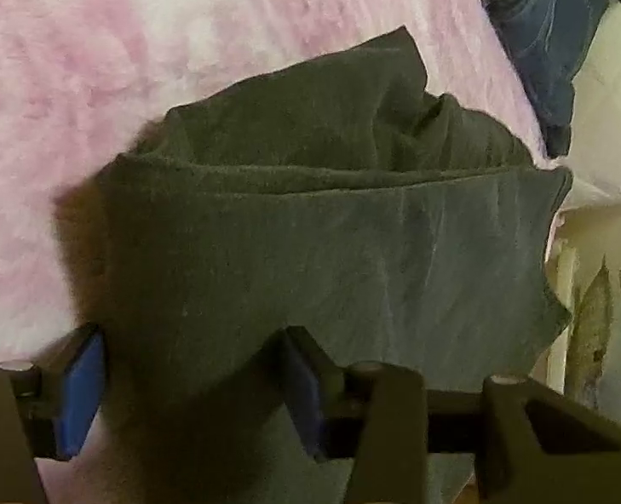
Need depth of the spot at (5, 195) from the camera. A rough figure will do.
~12 centimeters
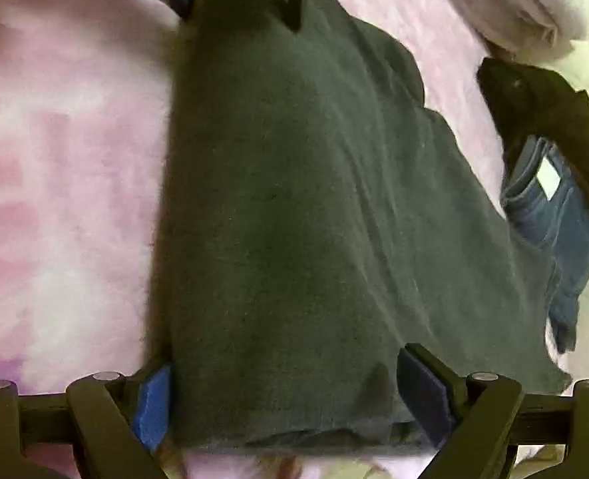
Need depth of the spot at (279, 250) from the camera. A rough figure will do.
~15 centimeters
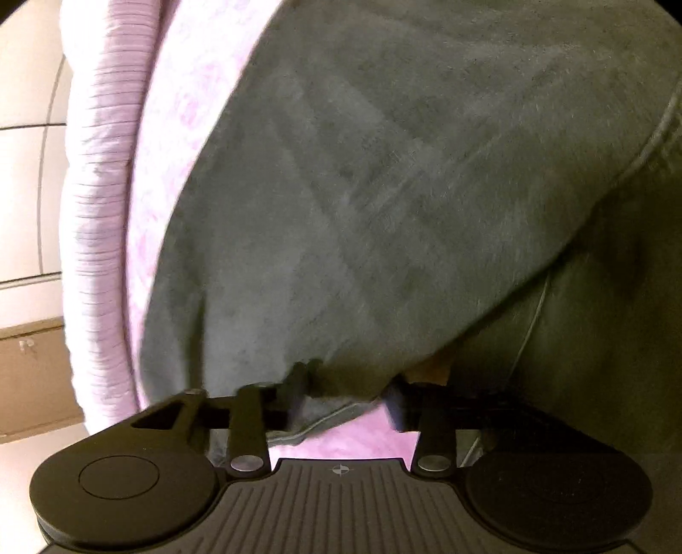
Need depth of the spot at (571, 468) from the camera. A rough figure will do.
~5 centimeters
